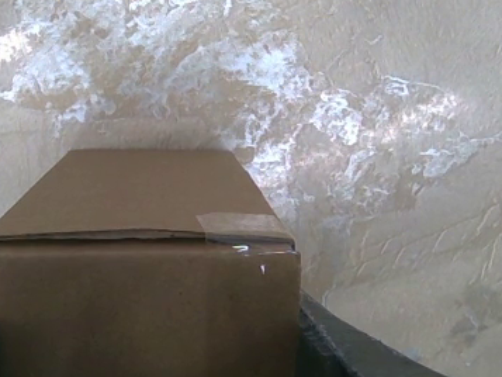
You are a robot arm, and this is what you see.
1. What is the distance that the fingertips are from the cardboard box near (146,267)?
4.6 cm
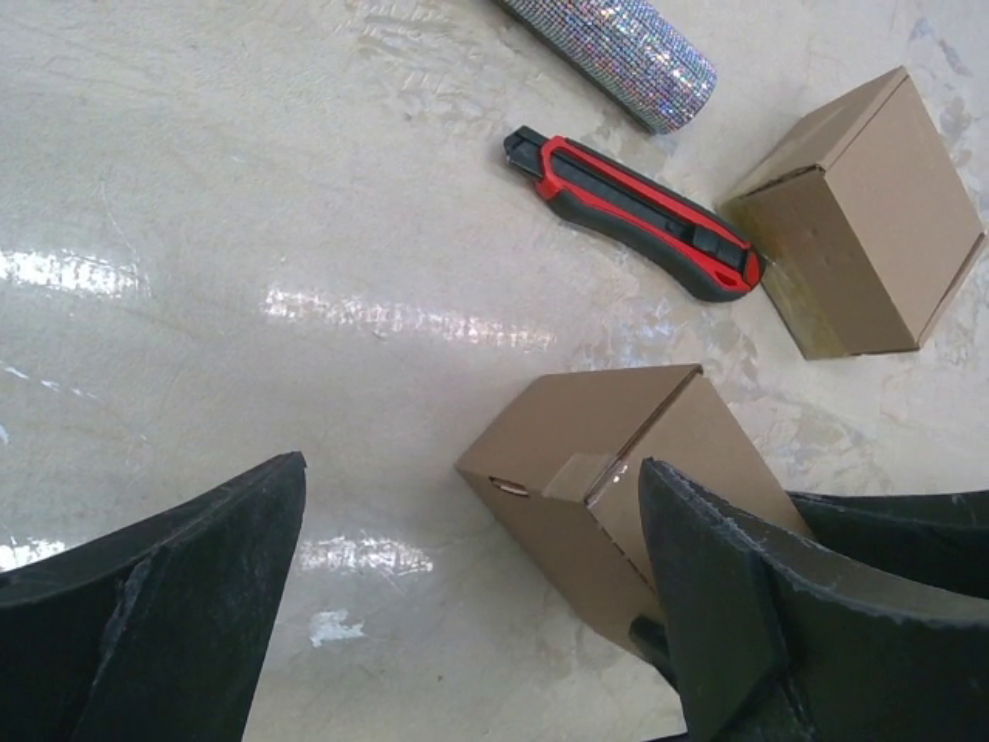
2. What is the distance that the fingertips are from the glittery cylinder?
21.9 cm
